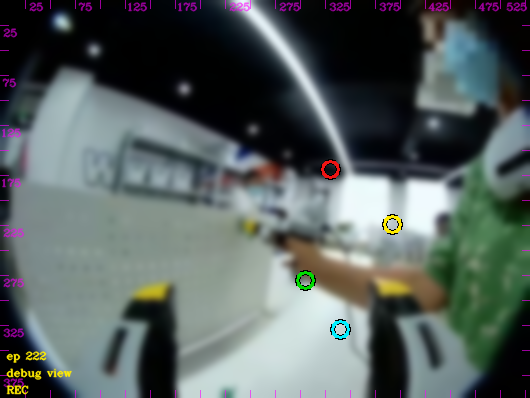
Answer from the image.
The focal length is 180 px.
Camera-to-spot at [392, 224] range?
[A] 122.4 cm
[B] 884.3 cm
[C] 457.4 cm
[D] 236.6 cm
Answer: C
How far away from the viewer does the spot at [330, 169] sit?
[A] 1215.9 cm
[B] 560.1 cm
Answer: B
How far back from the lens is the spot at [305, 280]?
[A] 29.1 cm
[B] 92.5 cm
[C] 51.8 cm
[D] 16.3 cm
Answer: B
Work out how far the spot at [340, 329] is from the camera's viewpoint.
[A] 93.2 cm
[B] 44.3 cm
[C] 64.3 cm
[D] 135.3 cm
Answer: B
